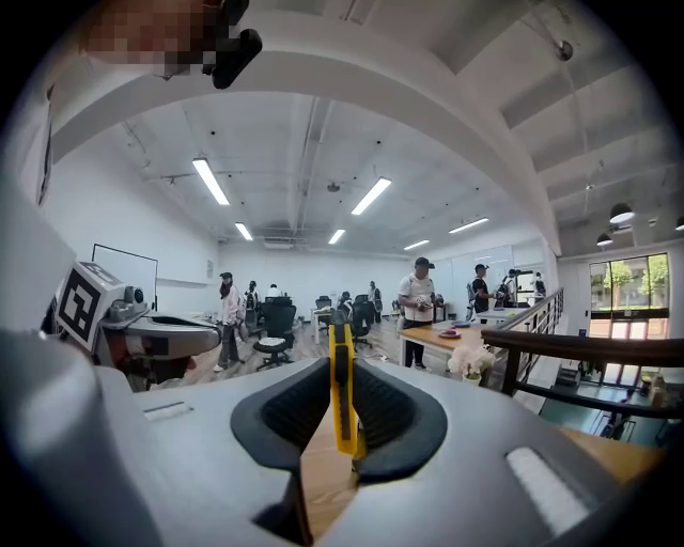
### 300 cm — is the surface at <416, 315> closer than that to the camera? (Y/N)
Y.

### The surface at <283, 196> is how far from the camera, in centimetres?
349.3 cm.

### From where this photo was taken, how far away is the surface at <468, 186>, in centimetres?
309.2 cm.

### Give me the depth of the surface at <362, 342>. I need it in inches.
139.9 in.

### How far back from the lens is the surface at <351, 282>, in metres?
6.011 m.

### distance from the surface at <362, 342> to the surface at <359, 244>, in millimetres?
3825 mm.

